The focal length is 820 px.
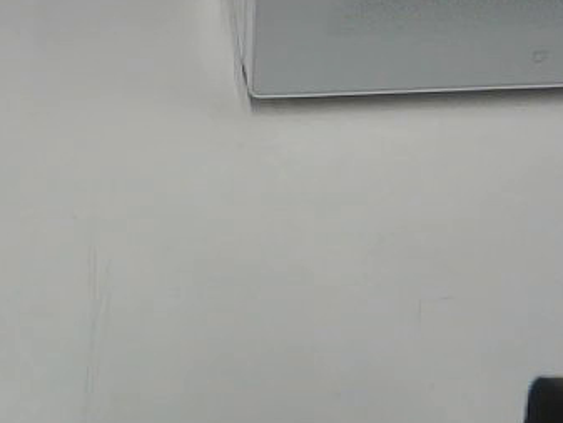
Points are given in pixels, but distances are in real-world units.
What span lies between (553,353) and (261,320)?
0.144 m

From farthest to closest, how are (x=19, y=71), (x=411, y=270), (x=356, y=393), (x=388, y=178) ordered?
1. (x=19, y=71)
2. (x=388, y=178)
3. (x=411, y=270)
4. (x=356, y=393)

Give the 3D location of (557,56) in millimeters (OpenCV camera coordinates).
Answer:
(164, -93, 522)

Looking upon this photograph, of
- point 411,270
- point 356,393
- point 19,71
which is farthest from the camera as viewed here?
point 19,71

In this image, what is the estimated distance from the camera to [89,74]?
1.782 ft

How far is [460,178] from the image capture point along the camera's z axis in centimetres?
49.7

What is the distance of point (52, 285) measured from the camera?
1.402ft

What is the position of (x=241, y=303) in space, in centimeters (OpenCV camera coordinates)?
(-2.1, 4.8, 42.8)

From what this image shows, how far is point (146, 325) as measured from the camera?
0.415m

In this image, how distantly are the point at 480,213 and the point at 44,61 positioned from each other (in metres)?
0.298

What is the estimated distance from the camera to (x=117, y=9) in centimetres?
59.2

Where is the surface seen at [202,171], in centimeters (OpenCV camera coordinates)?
(-4.7, -2.4, 49.0)

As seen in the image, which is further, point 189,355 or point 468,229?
point 468,229

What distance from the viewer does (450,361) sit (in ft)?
1.355

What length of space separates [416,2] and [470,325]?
184 mm

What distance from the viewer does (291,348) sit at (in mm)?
412

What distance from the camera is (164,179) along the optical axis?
48.3cm

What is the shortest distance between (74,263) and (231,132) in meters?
0.135

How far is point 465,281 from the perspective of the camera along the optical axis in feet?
1.467

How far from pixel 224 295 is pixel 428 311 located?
4.15 inches

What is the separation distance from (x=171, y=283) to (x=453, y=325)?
14.7cm

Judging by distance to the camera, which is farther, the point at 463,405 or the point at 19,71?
the point at 19,71

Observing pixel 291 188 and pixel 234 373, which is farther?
pixel 291 188
